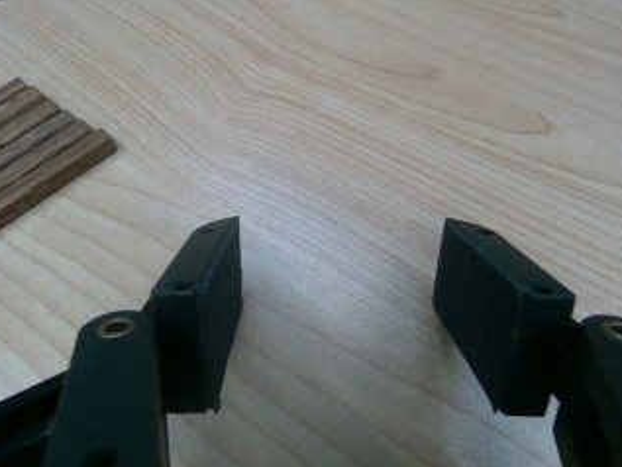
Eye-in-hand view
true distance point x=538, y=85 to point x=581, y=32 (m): 0.04
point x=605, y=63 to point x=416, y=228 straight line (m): 0.10
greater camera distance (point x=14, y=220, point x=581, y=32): point x=581, y=32
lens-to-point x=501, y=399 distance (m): 0.07
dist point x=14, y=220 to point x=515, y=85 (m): 0.17
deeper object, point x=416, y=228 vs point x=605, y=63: point x=605, y=63
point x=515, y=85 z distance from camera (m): 0.15
